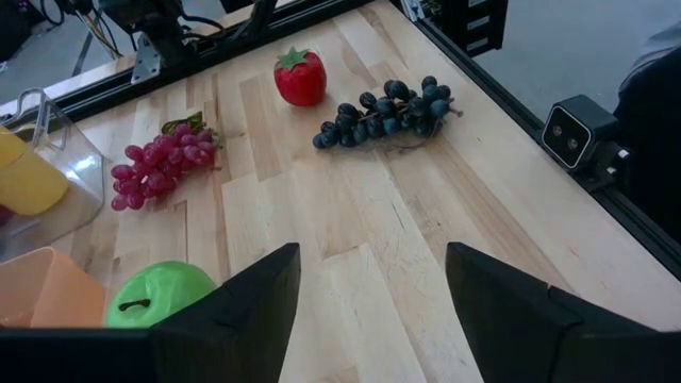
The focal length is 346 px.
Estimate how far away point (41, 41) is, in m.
3.430
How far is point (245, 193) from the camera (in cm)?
38.4
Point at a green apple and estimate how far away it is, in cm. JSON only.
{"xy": [160, 296], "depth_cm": 24.8}
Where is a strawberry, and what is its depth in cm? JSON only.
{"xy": [300, 78], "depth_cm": 40.6}
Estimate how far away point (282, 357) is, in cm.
8.6
